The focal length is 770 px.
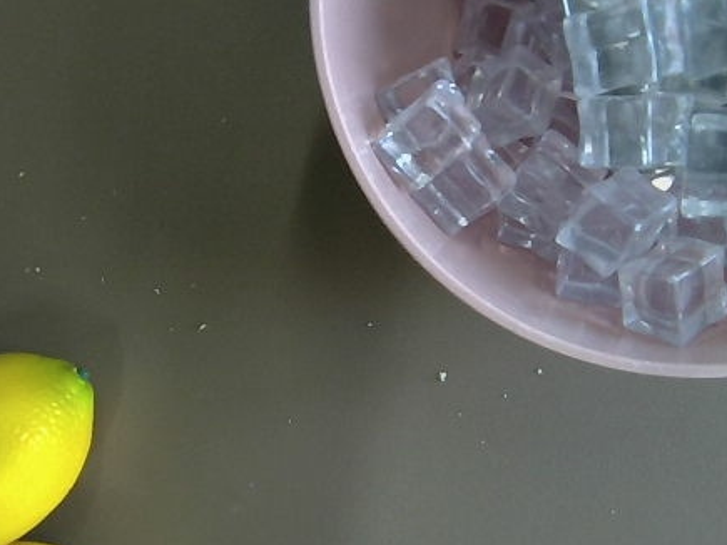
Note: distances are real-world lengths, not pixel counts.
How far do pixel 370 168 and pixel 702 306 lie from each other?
4.07 inches

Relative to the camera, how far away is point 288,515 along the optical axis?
1.043ft

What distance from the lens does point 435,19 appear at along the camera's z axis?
0.278m

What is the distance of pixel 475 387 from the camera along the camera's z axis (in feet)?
1.010

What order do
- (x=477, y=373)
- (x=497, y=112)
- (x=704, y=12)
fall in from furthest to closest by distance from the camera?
(x=477, y=373)
(x=497, y=112)
(x=704, y=12)

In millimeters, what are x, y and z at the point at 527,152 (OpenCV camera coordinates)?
(51, -37, 245)

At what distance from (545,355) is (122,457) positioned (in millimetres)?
180

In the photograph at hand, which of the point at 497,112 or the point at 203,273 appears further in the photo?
the point at 203,273

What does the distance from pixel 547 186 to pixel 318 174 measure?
0.102m

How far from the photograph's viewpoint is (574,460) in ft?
1.005

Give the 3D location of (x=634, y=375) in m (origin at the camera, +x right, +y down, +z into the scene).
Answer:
(0.105, 0.040, 0.302)

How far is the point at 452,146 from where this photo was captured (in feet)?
0.770

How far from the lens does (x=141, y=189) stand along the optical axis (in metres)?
0.314

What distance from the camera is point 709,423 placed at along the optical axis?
30.1cm

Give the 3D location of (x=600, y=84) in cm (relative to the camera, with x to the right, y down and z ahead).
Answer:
(6.5, -5.2, 21.6)

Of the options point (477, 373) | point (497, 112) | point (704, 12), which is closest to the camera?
point (704, 12)

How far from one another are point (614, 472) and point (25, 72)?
0.286m

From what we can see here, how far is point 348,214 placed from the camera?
307 millimetres

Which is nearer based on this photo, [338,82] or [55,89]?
[338,82]

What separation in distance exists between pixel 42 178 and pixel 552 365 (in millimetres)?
220

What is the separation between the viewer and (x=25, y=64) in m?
0.314

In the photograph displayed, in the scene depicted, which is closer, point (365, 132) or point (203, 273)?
point (365, 132)
